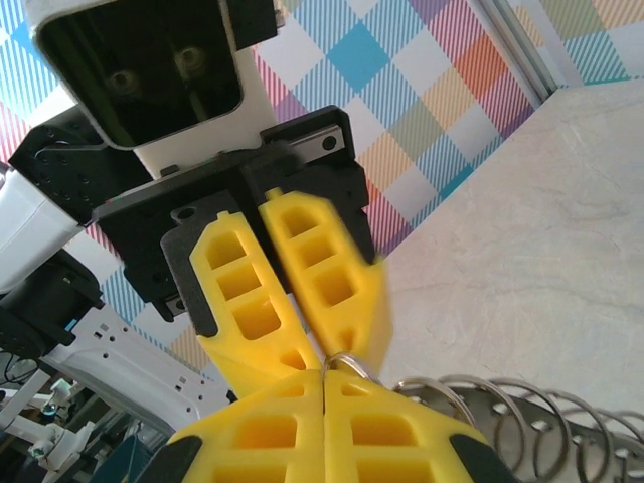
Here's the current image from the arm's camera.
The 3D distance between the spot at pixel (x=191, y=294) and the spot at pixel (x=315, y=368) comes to 40 mm.
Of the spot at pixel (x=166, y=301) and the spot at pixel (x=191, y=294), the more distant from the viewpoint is the spot at pixel (x=166, y=301).
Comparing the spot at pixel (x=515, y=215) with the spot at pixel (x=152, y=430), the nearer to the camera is the spot at pixel (x=515, y=215).
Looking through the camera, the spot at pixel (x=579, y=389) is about 352 mm away.
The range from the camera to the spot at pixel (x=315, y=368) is 96 mm.
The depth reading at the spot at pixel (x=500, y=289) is 499 mm.
